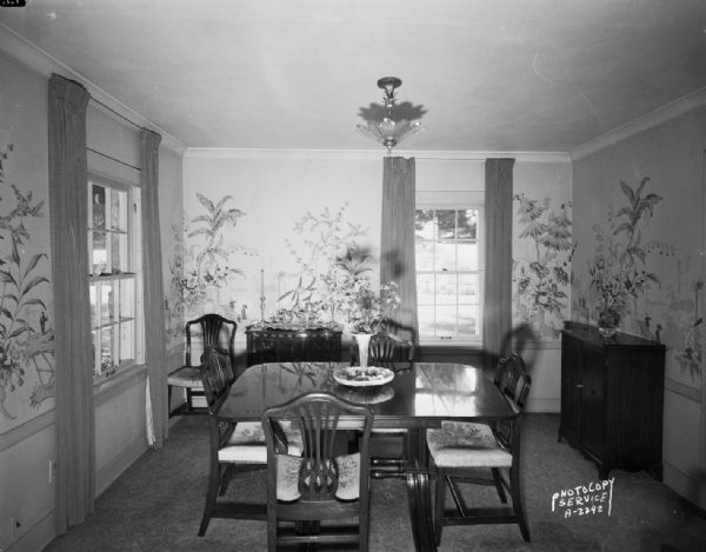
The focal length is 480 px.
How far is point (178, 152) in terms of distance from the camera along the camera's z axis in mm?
5184

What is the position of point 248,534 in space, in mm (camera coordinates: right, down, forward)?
(-649, 1613, 2969)

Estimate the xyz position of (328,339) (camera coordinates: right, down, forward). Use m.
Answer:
(-0.25, 0.66, 4.95)

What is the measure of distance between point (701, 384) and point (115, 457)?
4462 mm

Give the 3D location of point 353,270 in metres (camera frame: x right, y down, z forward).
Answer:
(0.01, -0.07, 5.39)

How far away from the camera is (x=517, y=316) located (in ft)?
18.0

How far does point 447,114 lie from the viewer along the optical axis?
3.97 metres

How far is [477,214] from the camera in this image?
5.55 metres

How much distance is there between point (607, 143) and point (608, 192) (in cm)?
48

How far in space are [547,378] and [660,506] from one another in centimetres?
216

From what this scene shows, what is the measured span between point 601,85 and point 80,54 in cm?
339

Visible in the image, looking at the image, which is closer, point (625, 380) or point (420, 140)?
point (625, 380)

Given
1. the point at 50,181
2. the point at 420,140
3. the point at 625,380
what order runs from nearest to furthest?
the point at 50,181 → the point at 625,380 → the point at 420,140

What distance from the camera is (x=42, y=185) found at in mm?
2916

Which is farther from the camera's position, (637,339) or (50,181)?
(637,339)

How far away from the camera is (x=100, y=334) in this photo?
3.79 metres

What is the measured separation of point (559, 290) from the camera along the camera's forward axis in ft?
17.9

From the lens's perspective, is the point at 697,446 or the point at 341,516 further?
the point at 697,446

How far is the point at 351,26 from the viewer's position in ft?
8.14

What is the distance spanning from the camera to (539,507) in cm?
329

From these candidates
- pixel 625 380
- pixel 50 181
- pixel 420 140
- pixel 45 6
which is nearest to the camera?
pixel 45 6

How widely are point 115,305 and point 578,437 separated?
4180 mm

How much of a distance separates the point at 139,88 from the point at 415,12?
7.08ft
